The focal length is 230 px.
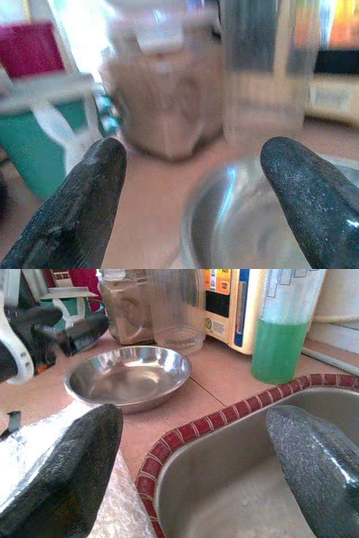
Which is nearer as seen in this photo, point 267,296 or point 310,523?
point 310,523

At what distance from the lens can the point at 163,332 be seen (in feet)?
1.334

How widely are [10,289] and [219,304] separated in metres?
0.270

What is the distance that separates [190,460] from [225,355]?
0.698ft

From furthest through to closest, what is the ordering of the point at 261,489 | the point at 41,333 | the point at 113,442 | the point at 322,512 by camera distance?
the point at 261,489 > the point at 41,333 > the point at 113,442 > the point at 322,512

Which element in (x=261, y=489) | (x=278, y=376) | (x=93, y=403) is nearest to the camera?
(x=93, y=403)

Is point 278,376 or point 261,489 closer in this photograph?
point 278,376

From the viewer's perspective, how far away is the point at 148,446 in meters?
0.233

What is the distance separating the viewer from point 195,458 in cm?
26.3

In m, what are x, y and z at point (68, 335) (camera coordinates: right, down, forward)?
(-0.119, -0.071, 0.246)

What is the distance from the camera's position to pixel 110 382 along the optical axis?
0.340 meters

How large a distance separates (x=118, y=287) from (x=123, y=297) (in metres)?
0.018

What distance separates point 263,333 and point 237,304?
0.225 feet

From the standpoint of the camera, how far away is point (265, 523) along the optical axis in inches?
12.34

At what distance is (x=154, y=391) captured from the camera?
0.318 m

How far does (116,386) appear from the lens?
0.333m

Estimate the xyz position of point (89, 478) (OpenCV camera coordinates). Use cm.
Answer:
(-2.6, 2.3, 6.7)

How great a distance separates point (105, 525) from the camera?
146 millimetres

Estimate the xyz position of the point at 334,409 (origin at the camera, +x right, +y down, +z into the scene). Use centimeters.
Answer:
(22.6, 1.4, 32.2)

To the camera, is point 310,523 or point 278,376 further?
point 278,376

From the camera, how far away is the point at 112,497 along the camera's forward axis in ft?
0.539

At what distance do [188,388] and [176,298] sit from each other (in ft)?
0.526

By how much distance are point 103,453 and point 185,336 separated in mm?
344
